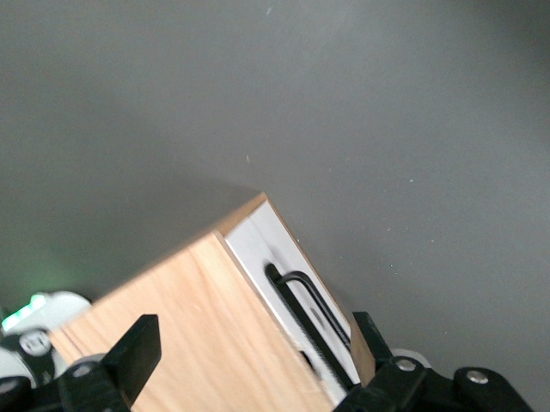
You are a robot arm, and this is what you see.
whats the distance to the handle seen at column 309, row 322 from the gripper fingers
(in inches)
9.0 inches
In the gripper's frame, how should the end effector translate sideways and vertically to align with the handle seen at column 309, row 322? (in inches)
right: 1.8 inches / down: 3.3 inches
